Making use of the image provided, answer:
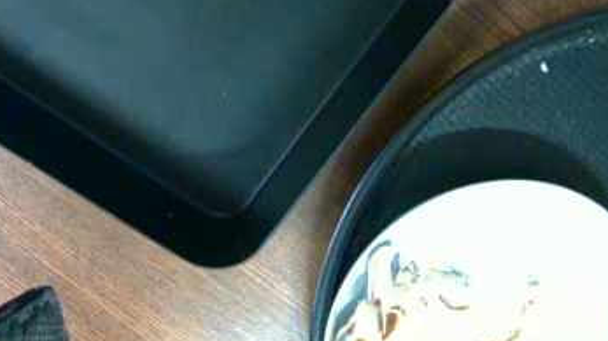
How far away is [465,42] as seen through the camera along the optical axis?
0.940 ft

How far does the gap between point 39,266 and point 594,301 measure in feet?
1.006

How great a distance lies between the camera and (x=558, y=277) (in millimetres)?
320

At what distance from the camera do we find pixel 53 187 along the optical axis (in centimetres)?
29.8

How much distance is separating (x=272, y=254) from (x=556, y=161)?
0.164m

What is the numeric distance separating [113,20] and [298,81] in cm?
9.4

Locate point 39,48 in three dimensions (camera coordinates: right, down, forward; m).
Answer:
(-0.126, -0.059, 0.276)

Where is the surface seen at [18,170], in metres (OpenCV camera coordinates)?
(-0.142, -0.001, 0.295)

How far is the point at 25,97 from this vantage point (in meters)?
0.282

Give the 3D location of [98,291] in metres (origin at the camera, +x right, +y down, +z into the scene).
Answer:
(-0.108, 0.063, 0.317)

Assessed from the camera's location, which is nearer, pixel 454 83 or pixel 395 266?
pixel 454 83

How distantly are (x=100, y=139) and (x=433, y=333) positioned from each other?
20.3 centimetres

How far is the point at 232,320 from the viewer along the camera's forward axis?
32.6cm

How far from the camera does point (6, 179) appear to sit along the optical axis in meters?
0.296

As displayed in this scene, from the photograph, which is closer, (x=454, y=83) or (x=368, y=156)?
(x=454, y=83)

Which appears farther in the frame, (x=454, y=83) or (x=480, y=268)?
(x=480, y=268)

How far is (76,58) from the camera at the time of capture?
278 mm

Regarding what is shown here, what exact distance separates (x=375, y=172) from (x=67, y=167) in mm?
146

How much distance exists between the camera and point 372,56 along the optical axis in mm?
281

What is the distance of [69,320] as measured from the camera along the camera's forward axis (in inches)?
12.63

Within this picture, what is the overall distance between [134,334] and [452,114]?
0.687ft
